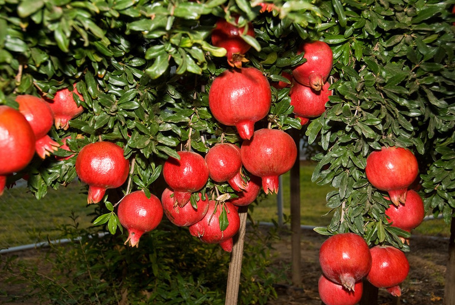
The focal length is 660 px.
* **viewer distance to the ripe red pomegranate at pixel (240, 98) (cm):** 100.4
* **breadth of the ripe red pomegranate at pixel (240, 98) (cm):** 9.8
